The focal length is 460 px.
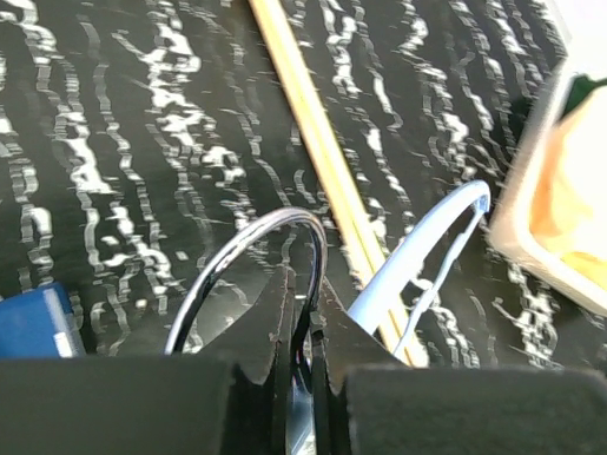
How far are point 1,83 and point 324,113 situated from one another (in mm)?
337

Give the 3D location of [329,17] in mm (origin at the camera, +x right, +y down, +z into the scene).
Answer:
(33, -270, 582)

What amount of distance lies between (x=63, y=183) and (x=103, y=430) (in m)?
0.474

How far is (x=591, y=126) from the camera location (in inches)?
18.36

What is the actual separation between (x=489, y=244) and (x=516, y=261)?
0.037 meters

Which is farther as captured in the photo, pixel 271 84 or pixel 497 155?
pixel 497 155

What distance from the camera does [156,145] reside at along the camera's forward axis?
48.1 centimetres

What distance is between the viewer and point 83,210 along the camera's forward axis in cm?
44.7

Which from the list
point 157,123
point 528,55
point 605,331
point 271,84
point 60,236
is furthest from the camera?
point 528,55

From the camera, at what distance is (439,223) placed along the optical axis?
0.631ft

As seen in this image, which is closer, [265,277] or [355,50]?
[265,277]

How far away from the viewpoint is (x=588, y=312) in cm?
59.7

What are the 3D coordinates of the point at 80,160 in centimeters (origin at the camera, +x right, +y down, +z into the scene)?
(-22.1, -6.6, 45.6)

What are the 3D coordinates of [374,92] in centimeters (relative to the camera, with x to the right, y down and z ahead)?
(9.0, -17.1, 57.6)

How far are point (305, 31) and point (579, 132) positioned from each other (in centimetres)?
33.5

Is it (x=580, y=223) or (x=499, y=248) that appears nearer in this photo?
(x=580, y=223)

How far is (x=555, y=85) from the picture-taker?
54.9cm

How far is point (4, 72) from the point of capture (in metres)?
0.454

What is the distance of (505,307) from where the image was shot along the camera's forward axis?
562mm

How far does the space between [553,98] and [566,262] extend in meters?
0.195

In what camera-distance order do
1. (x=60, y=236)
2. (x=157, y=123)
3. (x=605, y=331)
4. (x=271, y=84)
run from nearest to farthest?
(x=60, y=236) < (x=157, y=123) < (x=271, y=84) < (x=605, y=331)

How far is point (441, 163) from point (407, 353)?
53.4 cm

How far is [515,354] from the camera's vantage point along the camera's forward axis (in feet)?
1.809
